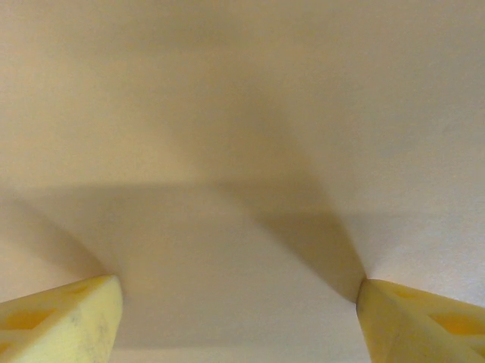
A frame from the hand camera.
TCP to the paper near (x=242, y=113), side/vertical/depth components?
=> 0.0 centimeters to the right, 5.6 centimeters up, 0.2 centimeters forward
